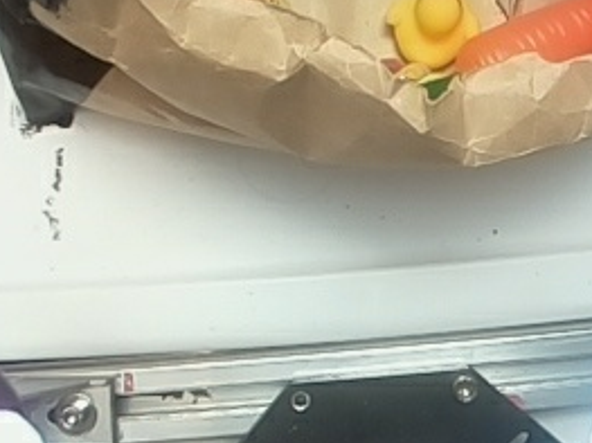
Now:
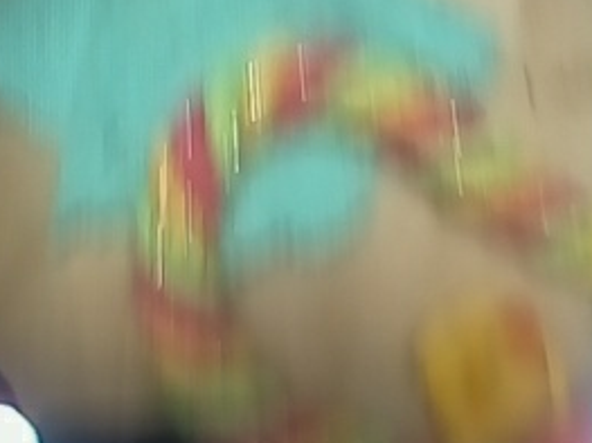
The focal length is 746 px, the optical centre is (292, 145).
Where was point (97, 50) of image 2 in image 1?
out of view
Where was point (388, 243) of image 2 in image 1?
out of view
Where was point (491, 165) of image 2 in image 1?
out of view
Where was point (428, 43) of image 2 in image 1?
out of view
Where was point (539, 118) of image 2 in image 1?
out of view
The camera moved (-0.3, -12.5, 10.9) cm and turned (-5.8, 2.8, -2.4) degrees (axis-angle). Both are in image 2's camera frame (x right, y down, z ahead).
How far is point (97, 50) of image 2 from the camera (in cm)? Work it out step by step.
In image 1: out of view, so can't triangulate
Depth ≈ 17.0 cm
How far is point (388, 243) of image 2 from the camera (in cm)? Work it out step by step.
In image 1: out of view, so can't triangulate
Depth ≈ 17.0 cm
